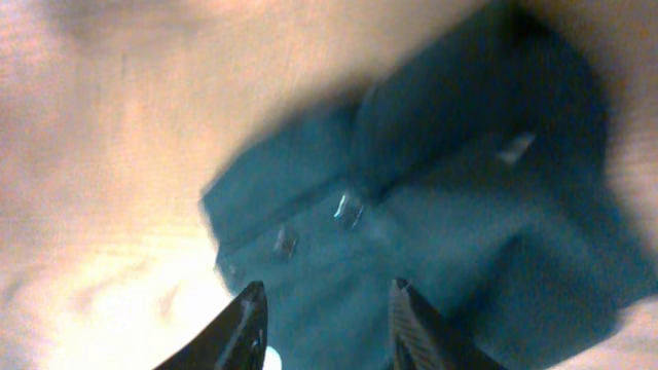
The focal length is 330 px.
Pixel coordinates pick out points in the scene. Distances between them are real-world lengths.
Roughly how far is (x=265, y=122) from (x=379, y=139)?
0.261 feet

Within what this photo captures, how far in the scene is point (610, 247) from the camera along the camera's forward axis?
0.166 metres

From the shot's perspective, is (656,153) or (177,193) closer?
(656,153)

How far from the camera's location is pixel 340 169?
0.202m

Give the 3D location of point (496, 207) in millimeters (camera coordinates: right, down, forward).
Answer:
(89, 12, 175)

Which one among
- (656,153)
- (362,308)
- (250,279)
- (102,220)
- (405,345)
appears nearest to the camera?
(405,345)

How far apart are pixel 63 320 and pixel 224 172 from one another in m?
0.244

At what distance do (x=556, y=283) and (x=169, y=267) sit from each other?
0.264 metres

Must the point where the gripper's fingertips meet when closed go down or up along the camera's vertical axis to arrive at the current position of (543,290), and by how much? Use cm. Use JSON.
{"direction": "down", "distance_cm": 2.2}

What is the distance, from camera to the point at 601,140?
0.542ft

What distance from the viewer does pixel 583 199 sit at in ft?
0.548

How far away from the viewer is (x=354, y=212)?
205 millimetres

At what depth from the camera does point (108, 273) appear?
0.290 meters

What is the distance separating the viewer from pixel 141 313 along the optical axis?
28.3 centimetres

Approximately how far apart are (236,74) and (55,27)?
0.586 feet

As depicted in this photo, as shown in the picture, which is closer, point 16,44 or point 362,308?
point 362,308

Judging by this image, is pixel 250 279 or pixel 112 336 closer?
pixel 250 279

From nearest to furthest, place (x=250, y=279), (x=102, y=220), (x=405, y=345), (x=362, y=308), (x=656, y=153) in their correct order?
(x=405, y=345)
(x=656, y=153)
(x=362, y=308)
(x=250, y=279)
(x=102, y=220)

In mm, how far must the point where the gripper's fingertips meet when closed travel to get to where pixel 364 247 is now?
117

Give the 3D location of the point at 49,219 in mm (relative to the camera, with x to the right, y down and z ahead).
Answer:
(-256, 33, 306)

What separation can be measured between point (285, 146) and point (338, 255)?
3.07 inches

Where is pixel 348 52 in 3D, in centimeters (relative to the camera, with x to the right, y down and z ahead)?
(1.3, -7.9, 20.0)

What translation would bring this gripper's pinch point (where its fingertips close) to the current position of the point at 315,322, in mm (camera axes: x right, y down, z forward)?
(-7, 59, 130)

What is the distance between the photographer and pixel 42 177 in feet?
0.989

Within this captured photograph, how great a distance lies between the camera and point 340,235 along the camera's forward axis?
212mm

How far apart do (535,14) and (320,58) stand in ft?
0.381

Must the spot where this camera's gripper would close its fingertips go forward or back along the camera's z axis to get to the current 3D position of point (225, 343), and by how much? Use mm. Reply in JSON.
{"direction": "back", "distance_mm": 34}
